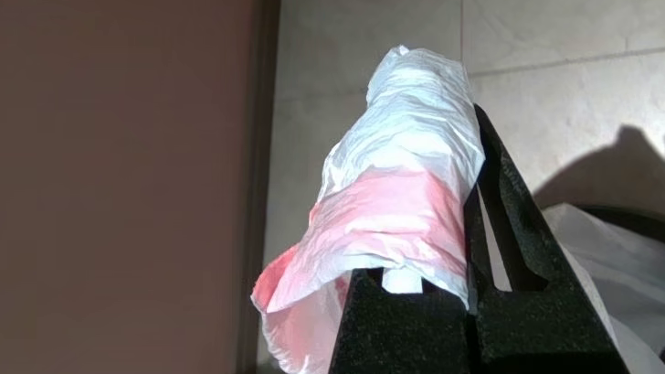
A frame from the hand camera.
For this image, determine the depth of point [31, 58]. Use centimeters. 58.6 centimeters
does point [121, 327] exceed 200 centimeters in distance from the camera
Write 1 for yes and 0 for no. 0
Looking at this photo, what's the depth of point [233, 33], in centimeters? 77.7 centimeters
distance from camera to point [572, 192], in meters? 0.566 meters
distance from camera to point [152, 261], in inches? 27.7 inches
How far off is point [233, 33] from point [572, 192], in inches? 18.7 inches
